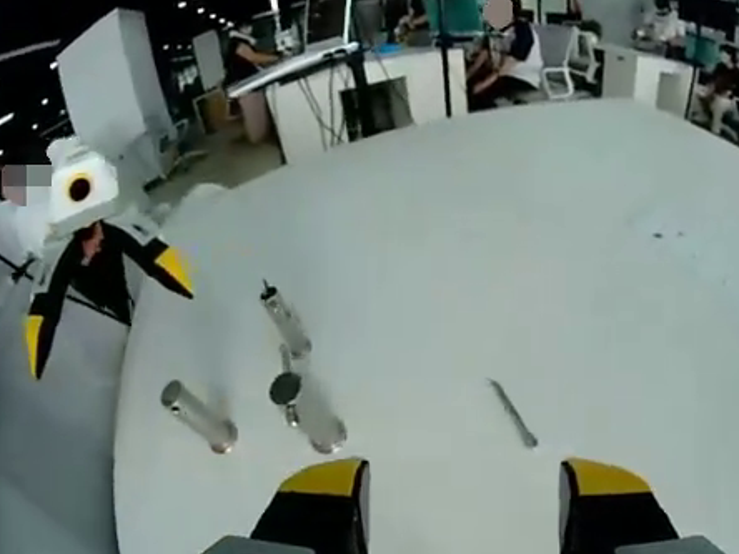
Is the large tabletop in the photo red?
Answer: No, the tabletop is a pale white or grey.
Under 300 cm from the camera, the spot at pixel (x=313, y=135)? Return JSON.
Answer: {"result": true}
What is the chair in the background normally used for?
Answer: It is normally used for sitting.
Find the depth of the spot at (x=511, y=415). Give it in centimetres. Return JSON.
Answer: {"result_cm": 19.1}
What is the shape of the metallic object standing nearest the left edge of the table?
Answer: The object is cylindrical.
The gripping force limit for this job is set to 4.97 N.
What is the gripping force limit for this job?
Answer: 4.97 N
